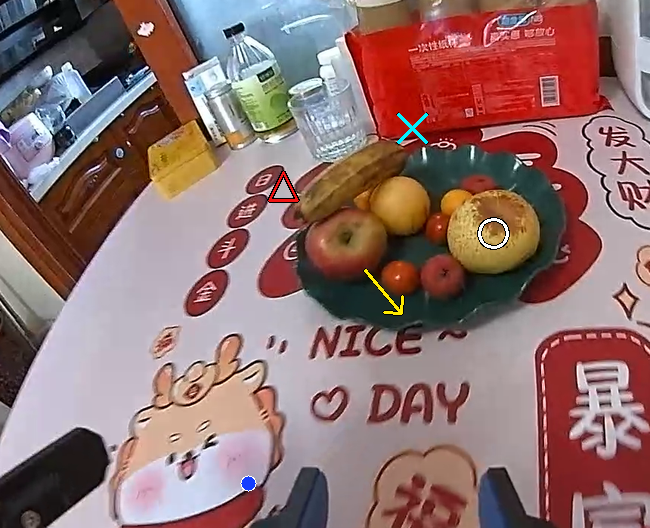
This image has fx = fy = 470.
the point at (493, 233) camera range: 0.317 m.
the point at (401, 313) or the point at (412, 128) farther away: The point at (412, 128).
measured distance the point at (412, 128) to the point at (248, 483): 0.439 m.
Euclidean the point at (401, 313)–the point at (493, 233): 0.092 m.
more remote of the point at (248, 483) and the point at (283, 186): The point at (283, 186).
